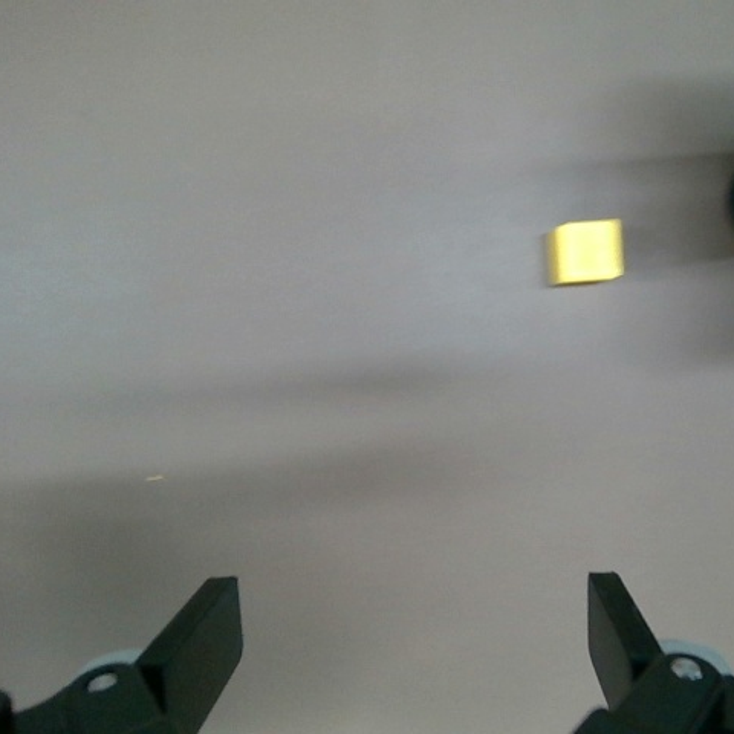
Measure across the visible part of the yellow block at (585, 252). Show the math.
Actual span ≈ 5.1 cm
Opposite edges: (583, 222), (587, 282)
Span in the image = √((587 − 583)² + (282 − 222)²) = 60 px
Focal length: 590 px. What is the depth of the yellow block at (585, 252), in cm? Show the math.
Distance = focal length × actual span / span in the image = 590 × 5.1 / 60 = 50.1 cm
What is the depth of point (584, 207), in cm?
55.7
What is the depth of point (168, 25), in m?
0.534
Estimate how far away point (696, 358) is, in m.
0.572
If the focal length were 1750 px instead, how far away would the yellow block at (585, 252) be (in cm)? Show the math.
Distance = focal length × actual span / span in the image = 1750 × 5.1 / 60 = 148.8 cm
